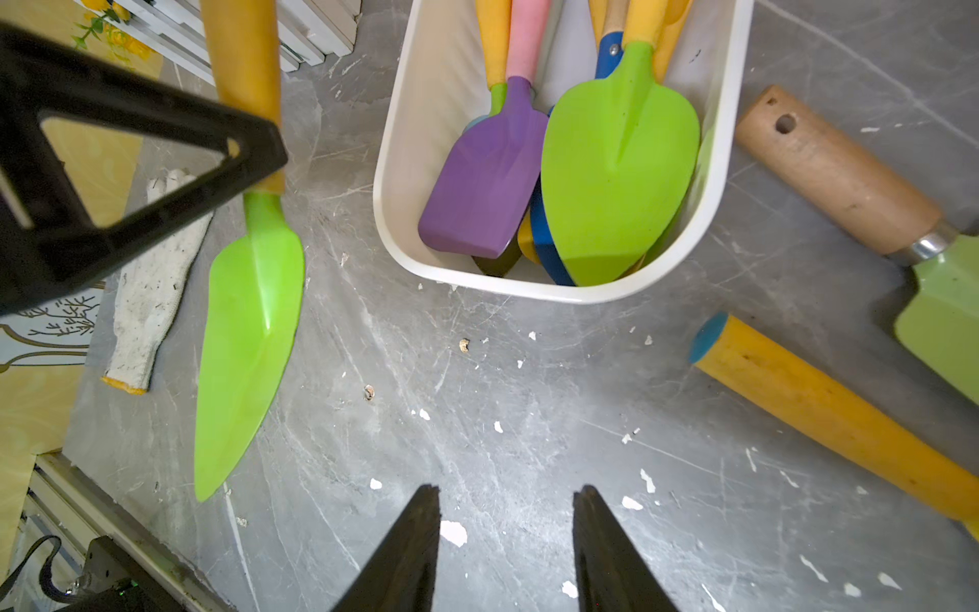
In this image, the brown wooden handle at (875, 205) sits on the gripper's right.
To be in line with the white glossy rounded storage box at (440, 96), the fingertips should slide 1.4 in to the left.
Along where the gripper points, the separation between its tips and the brown wooden handle at (875, 205) is 3.0 in.
For a straight-on approach to the purple blade at (491, 171), shift the end effector 0.2 in to the left and 2.6 in up.
